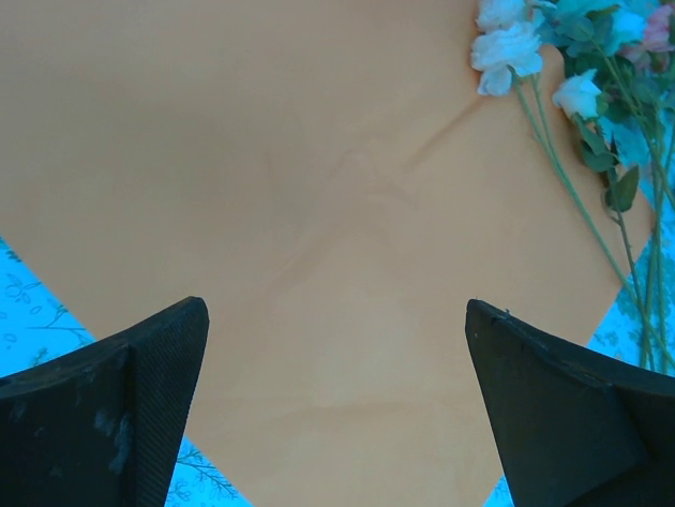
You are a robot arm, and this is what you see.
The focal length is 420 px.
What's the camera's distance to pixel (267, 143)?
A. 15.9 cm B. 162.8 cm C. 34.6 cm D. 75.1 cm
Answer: C. 34.6 cm
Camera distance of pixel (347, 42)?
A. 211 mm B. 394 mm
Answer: B. 394 mm
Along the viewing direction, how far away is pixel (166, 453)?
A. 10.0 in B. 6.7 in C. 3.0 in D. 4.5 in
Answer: D. 4.5 in
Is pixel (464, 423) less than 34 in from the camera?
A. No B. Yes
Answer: B. Yes
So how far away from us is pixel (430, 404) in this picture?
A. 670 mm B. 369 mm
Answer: B. 369 mm
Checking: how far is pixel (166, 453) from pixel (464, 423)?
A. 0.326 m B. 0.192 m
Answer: A. 0.326 m
